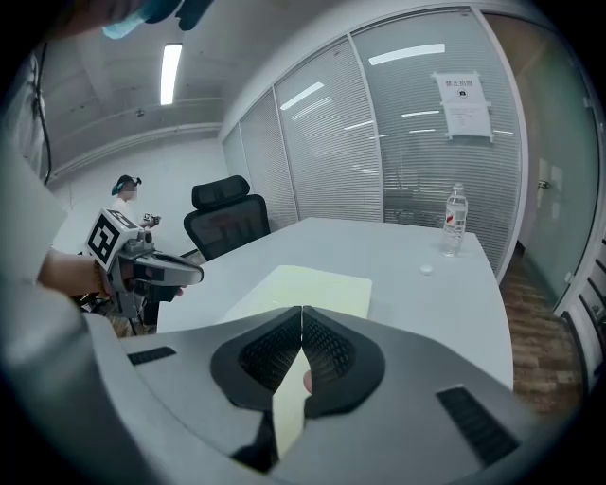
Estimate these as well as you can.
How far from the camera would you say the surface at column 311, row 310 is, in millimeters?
98 millimeters.
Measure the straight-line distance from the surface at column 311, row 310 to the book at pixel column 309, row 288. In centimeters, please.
19.9 centimeters.
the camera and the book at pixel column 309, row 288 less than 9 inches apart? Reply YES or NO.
NO.
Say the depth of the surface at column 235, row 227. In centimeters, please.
83.3 centimeters.
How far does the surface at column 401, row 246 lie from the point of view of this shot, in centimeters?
46.1 centimeters.
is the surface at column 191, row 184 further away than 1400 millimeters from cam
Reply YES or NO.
YES.
